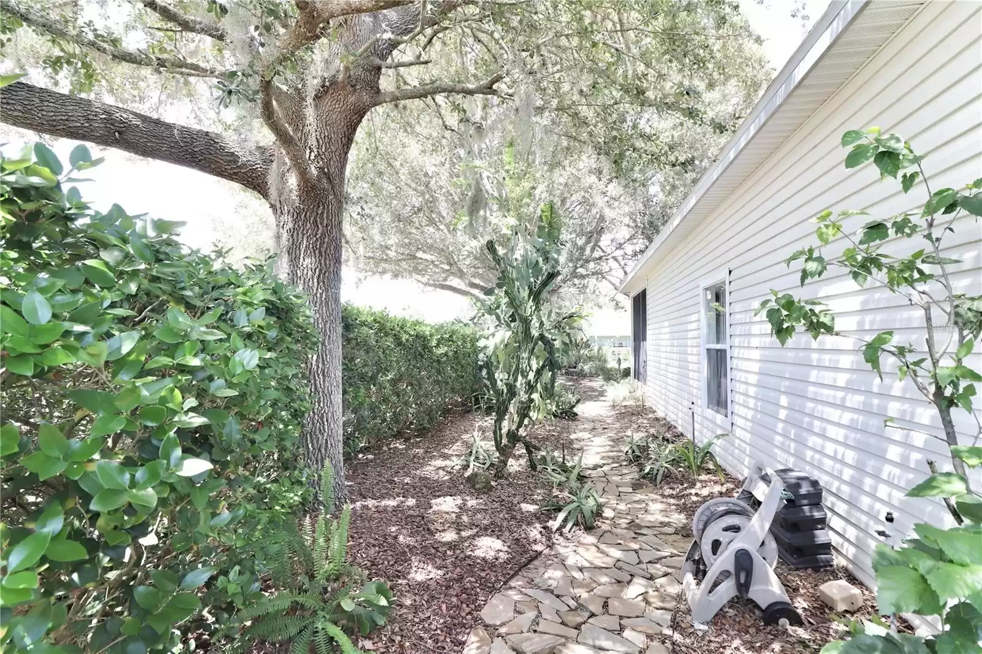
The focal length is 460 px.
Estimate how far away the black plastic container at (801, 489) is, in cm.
298.0
